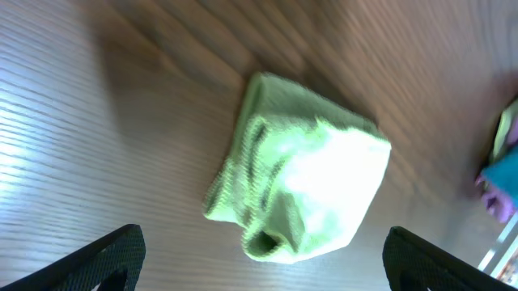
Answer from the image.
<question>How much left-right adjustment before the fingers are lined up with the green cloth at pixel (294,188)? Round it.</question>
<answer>right: 1 in</answer>
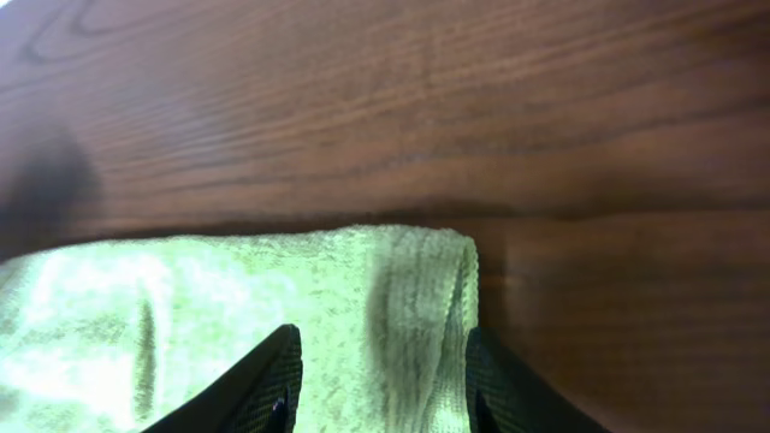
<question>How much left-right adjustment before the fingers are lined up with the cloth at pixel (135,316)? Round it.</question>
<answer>left: 5 in</answer>
